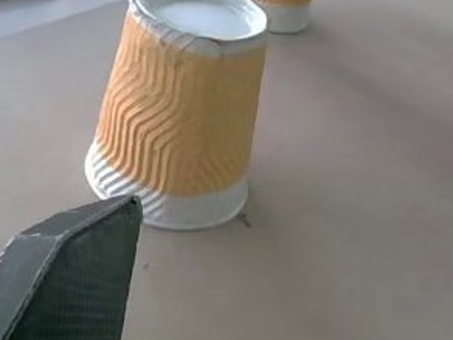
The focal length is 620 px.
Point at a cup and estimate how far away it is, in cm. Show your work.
Position in the image: (171, 143)
Edges: (109, 84), (253, 123)
Span in pixels = √((253 - 109)² + (123 - 84)²) = 149 px
Physical span ≈ 5.7 cm
Depth = focal length · physical span / span in pixels = 620 · 5.7 / 149 = 23.7 cm
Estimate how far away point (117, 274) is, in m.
0.091
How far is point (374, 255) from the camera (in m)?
0.271
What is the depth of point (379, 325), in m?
0.240
